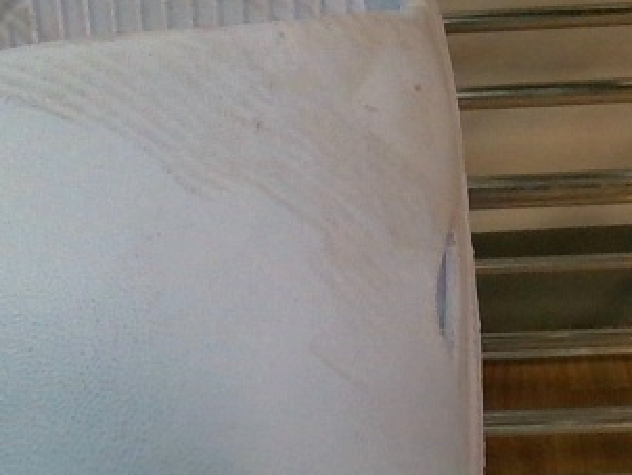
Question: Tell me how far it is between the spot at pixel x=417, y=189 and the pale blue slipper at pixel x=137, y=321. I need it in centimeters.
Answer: 3.6

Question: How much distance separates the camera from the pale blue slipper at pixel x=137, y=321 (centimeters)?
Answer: 7.9

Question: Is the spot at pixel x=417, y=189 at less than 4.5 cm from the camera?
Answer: Nope

